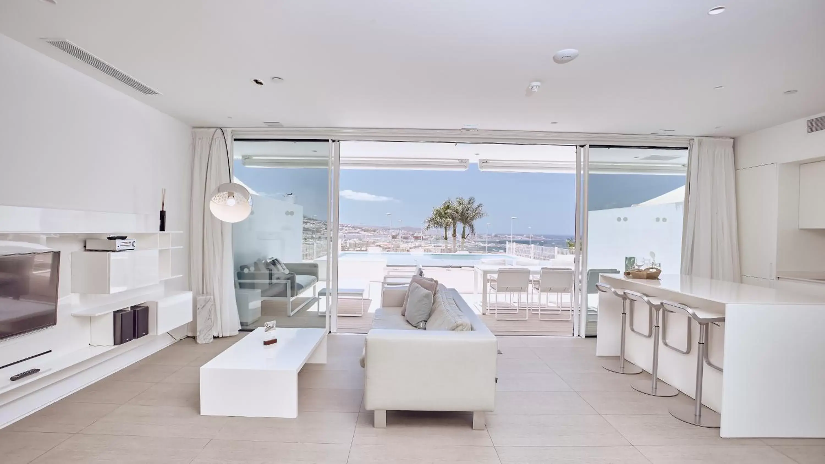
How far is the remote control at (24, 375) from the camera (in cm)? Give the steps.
Opposite edges: (9, 380), (39, 369)
Physical size across the view ≈ 20.1 cm
Apparent size = √((39 - 9)² + (380 - 369)²) = 32 px
Focal length ≈ 420 px
Depth = focal length · physical size / apparent size = 420 · 20.1 / 32 = 263.8 cm
